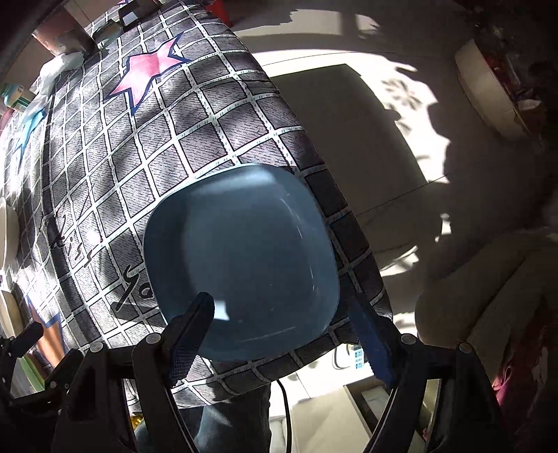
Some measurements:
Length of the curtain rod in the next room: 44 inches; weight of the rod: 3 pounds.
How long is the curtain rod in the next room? The curtain rod is 44 inches long.
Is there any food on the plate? No, the plate is empty.
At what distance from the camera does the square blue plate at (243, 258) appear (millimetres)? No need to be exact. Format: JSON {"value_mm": 146}
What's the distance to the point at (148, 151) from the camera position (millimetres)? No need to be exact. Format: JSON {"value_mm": 146}
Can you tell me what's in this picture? A rounded square blue plate sits on a dark checked tablecloth decorated with stars, with black gripper parts along the bottom edge and a sunlit floor beside the table.
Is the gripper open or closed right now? It's open.
